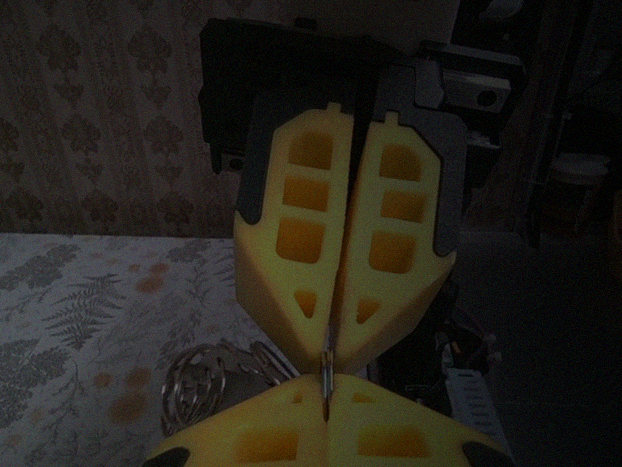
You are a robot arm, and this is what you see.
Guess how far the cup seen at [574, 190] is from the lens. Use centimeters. 71.7 centimetres
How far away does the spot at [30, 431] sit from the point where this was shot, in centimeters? 43.5 centimetres
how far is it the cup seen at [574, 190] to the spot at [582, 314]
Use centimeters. 23.3 centimetres
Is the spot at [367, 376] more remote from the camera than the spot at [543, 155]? nope
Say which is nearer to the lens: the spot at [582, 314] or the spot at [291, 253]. the spot at [291, 253]
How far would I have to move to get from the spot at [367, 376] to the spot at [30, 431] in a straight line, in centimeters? 35.3 centimetres
